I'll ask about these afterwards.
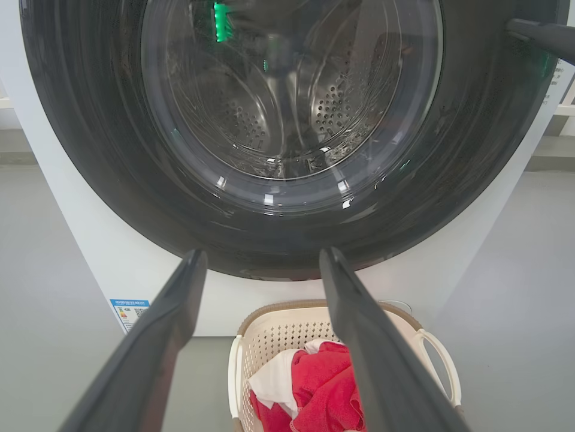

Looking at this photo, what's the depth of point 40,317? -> 20.8 inches.
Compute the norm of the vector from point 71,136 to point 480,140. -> 16.9 inches.
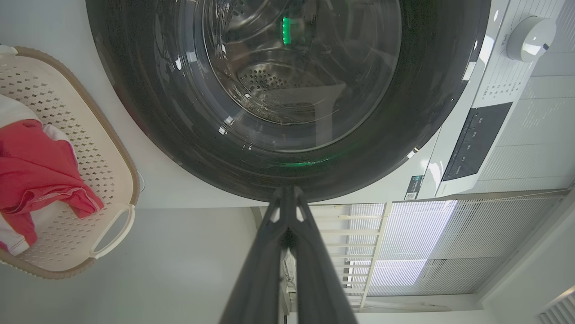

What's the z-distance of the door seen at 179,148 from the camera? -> 14.4 inches.
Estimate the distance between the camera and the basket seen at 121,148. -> 15.4 inches.
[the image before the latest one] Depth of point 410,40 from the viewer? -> 12.2 inches.
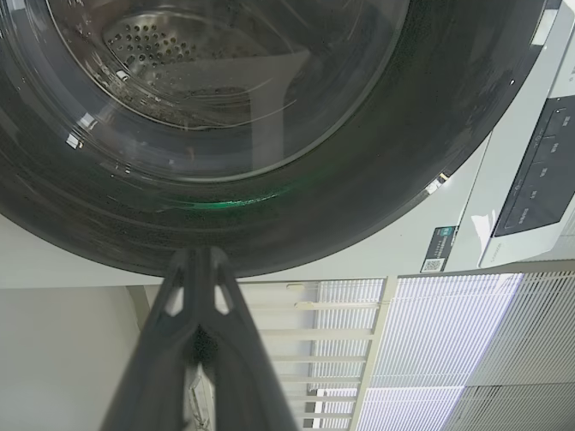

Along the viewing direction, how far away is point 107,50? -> 14.1 inches.
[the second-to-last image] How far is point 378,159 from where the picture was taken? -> 14.2 inches.
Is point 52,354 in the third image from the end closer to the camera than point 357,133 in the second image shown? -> No.
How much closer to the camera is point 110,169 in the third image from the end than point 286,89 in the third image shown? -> 3.3 inches.
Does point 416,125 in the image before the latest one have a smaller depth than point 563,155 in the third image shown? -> Yes.
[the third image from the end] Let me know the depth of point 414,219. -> 15.4 inches.
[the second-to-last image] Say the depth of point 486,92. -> 15.9 inches.
